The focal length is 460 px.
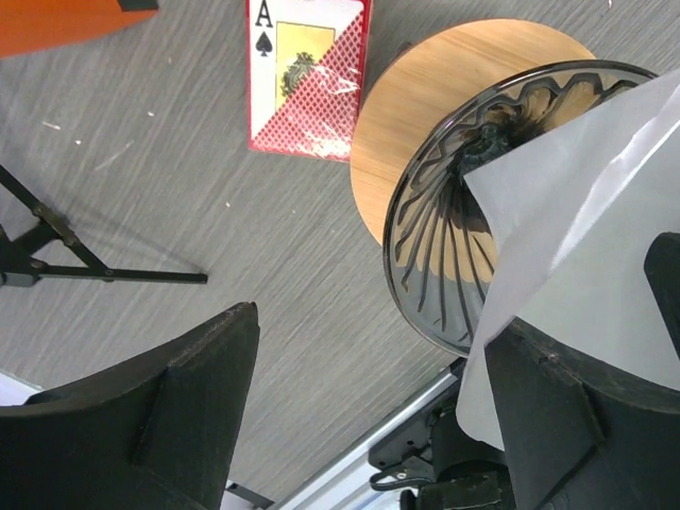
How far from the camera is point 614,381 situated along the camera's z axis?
7.9cm

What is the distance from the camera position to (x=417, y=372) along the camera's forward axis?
0.39m

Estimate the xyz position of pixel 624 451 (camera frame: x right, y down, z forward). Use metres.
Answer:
(0.041, 0.028, 0.062)

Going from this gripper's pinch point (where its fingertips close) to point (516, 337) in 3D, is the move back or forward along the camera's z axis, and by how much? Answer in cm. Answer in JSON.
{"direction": "back", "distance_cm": 3.8}

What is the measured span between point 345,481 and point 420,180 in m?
0.41

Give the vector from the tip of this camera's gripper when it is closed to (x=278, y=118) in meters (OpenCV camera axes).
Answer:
(-0.045, -0.098, 0.123)

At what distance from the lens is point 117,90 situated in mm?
295

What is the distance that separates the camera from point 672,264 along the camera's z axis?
12.2 cm

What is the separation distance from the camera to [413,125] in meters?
0.19

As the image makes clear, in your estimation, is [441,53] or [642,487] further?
[441,53]

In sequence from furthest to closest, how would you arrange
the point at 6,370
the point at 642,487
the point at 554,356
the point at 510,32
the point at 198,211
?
the point at 6,370 > the point at 198,211 > the point at 510,32 > the point at 554,356 > the point at 642,487

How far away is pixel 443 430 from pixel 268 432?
171mm

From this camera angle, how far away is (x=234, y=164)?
0.31 meters

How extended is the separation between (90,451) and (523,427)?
0.09 metres

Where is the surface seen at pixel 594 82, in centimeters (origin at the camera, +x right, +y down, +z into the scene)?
(7.2, -4.9, 12.4)

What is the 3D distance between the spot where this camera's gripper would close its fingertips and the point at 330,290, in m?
0.20

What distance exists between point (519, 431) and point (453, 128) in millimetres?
83

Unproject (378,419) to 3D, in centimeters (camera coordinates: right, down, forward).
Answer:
(3.6, 15.1, 41.9)

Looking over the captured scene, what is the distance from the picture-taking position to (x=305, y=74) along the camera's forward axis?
25.8 centimetres

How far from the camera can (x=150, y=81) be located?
0.950ft

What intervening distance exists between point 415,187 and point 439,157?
0.01m

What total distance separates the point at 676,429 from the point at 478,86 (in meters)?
0.16

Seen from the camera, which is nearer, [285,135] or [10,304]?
[285,135]

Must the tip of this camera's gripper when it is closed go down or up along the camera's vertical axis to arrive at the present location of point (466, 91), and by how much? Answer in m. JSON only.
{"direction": "up", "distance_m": 0.085}

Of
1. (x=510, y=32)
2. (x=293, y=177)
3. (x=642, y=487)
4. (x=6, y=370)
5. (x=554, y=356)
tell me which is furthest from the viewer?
(x=6, y=370)

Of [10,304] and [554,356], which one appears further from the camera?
[10,304]

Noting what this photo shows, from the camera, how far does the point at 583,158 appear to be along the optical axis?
10.8 cm
